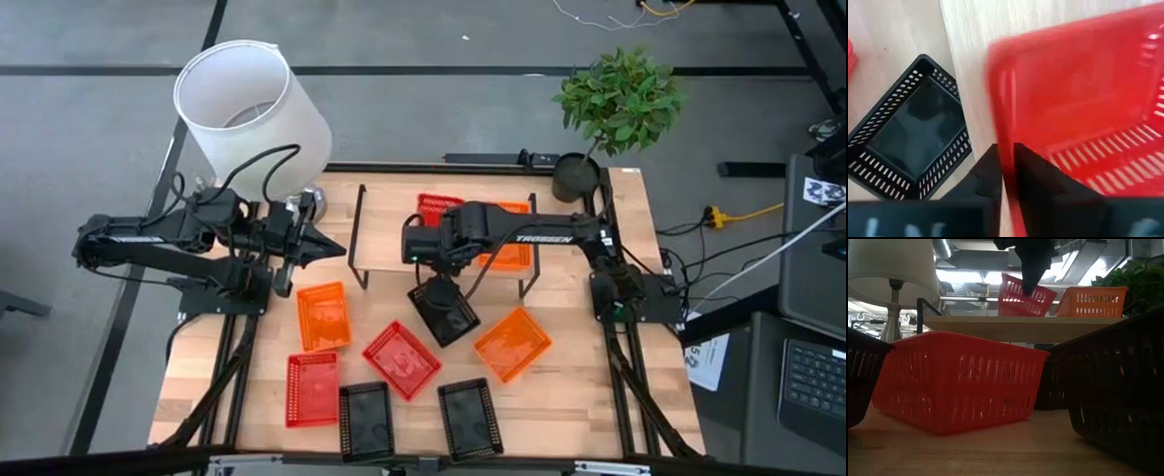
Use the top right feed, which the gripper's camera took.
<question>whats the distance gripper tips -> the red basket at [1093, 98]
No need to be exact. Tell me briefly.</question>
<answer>Measured from the fingertips, the red basket at [1093, 98] is 10 centimeters away.</answer>
